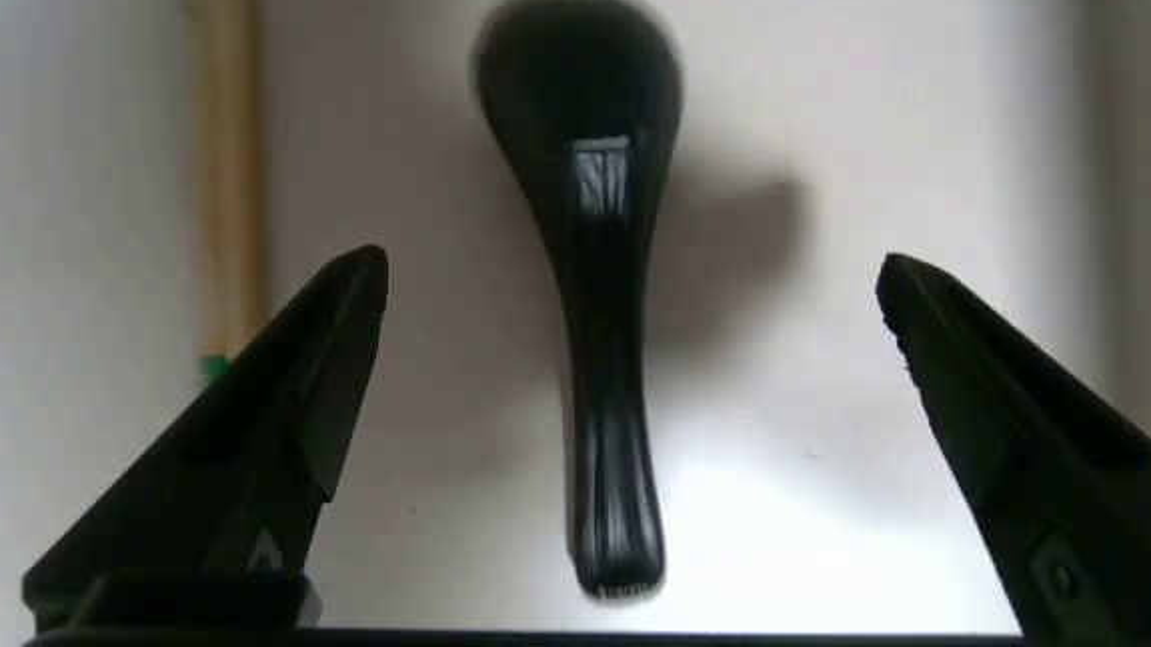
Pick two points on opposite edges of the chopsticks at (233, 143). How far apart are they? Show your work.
Real size ≈ 1.5 cm
Opposite edges: (199, 145), (263, 142)
Apparent size = √((263 - 199)² + (145 - 142)²) = 64 px
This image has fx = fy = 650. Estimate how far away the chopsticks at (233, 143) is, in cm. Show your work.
Distance = focal length · real size / apparent size = 650 · 1.5 / 64 = 15.2 cm
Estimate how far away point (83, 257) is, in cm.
16.2
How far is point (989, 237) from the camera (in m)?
0.18
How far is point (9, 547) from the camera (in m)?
0.16
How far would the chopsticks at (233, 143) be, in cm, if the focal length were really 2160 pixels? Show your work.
Distance = focal length · real size / apparent size = 2160 · 1.5 / 64 = 50.6 cm
